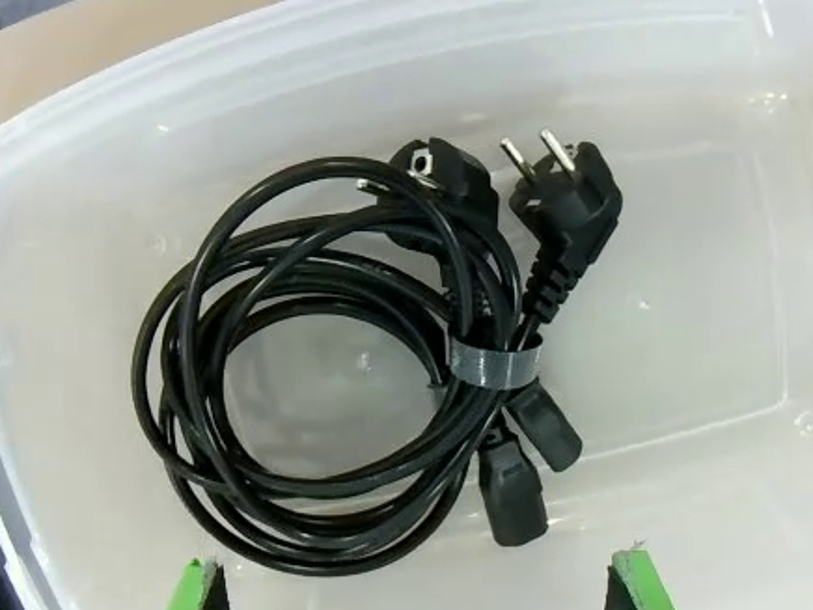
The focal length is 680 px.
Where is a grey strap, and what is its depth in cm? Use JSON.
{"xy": [482, 362], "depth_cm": 20.7}
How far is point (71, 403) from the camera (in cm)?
22.5
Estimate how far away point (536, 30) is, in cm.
16.8
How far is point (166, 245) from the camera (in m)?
0.249
